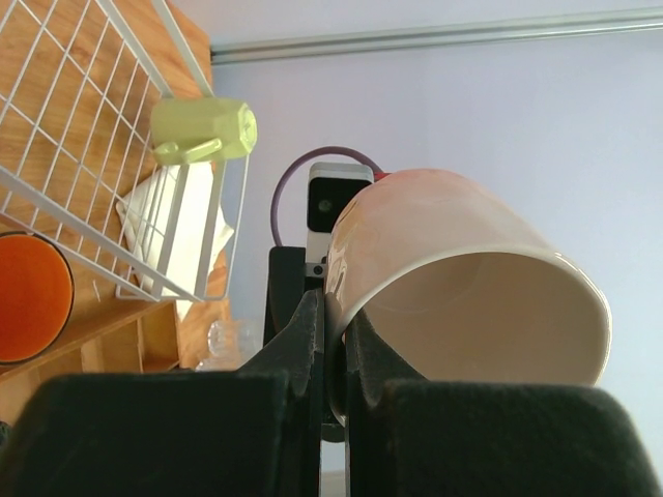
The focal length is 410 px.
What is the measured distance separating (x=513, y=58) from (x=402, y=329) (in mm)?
791

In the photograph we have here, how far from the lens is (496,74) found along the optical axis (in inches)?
30.87

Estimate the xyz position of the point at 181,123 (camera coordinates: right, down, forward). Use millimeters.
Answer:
(-186, -153, 478)

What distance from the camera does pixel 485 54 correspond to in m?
0.78

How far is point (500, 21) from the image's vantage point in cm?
75.0

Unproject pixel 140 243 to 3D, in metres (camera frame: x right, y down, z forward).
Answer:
(-0.254, -0.011, 0.518)

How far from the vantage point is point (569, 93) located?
0.77 m

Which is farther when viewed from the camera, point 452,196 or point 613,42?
point 613,42

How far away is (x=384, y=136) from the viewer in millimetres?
825

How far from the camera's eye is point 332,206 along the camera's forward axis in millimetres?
262

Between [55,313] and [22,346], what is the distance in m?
0.03

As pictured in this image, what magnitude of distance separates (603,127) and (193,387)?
3.084 feet

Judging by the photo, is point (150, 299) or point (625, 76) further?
point (625, 76)

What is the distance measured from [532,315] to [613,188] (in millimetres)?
798

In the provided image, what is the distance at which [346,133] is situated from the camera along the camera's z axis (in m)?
0.83

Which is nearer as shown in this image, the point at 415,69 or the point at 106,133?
the point at 106,133

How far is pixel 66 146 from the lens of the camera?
415 millimetres

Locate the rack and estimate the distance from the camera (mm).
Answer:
(93,135), 453 mm
